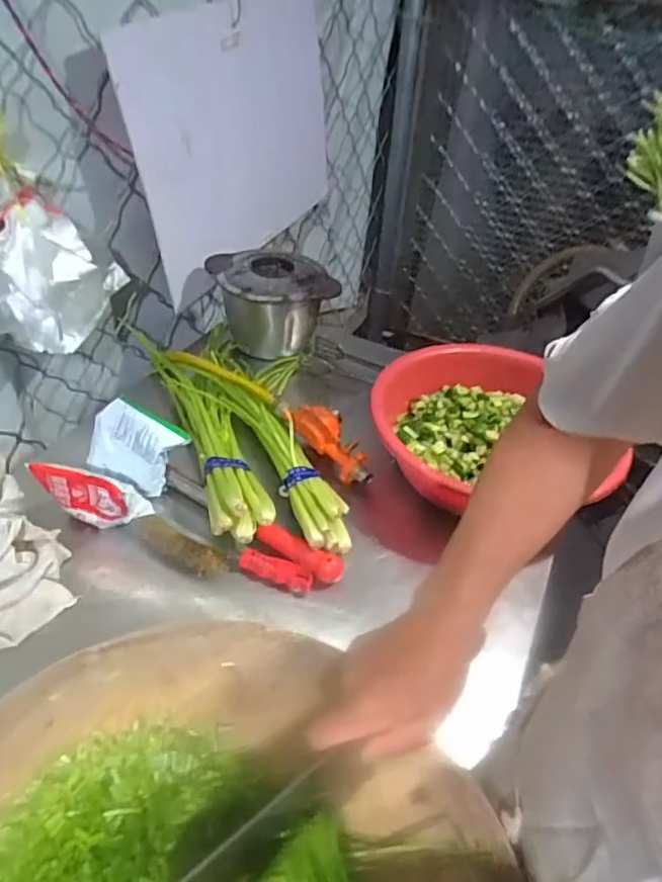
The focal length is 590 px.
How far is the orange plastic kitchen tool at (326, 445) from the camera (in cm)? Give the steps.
Edge pixels: (302, 406), (366, 481)
True size parallel to the image plane ≈ 14.0 cm
Apparent size = √((366 − 302)² + (481 − 406)²) = 99 px
Depth = focal length × true size ÷ apparent size = 590 × 14.0 ÷ 99 = 83.4 cm
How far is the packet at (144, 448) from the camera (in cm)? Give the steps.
Edge pixels: (93, 426), (167, 465)
True size parallel to the image plane ≈ 10.7 cm
Apparent size = √((167 − 93)² + (465 − 426)²) = 84 px
Depth = focal length × true size ÷ apparent size = 590 × 10.7 ÷ 84 = 75.2 cm
